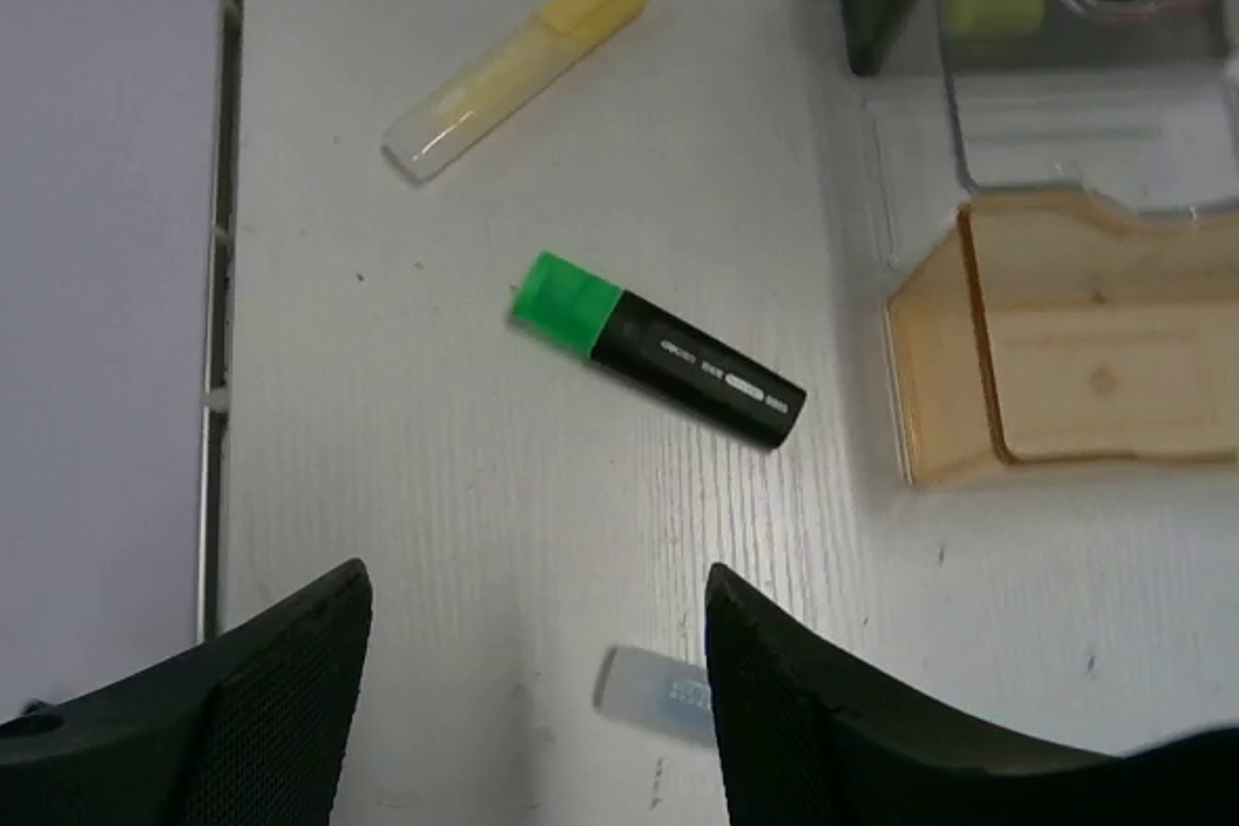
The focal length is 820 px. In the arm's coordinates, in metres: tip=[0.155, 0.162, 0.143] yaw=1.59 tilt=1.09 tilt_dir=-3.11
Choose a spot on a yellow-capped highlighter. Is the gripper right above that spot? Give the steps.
Yellow-capped highlighter: at (506, 93)
Going straight down, the gripper lands at: (558, 618)
Error right in the picture ≈ -0.020 m
Error up in the picture ≈ 0.190 m
Picture right, in the arm's axes = (cos(yaw), sin(yaw)) = (cos(1.59), sin(1.59)) = (-0.019, 1.000)
Picture up, in the arm's axes = (-sin(yaw), cos(yaw)) = (-1.000, -0.019)
Move = error right × picture right + error up × picture up = -0.020 × (-0.019, 1.000) + 0.190 × (-1.000, -0.019) = (-0.190, -0.024) m
New position = tip + move = (0.155, 0.162) + (-0.190, -0.024) = (-0.035, 0.138) m
Length of the move = √((-0.190)² + (-0.024)²) = 0.192 m
Lined up (within 0.02 m)? 0.192 ≥ 0.02, so no
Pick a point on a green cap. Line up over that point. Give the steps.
Green cap: at (564, 302)
Going straight down, the gripper lands at: (558, 618)
Error right in the picture ≈ 0.002 m
Error up in the picture ≈ 0.106 m
Picture right, in the arm's axes = (cos(yaw), sin(yaw)) = (cos(1.59), sin(1.59)) = (-0.019, 1.000)
Picture up, in the arm's axes = (-sin(yaw), cos(yaw)) = (-1.000, -0.019)
Move = error right × picture right + error up × picture up = 0.002 × (-0.019, 1.000) + 0.106 × (-1.000, -0.019) = (-0.106, 0.000) m
New position = tip + move = (0.155, 0.162) + (-0.106, 0.000) = (0.049, 0.162) m
Length of the move = √((-0.106)² + 0.000²) = 0.106 m
Lined up already (within 0.02 m)? 0.106 ≥ 0.02, so no
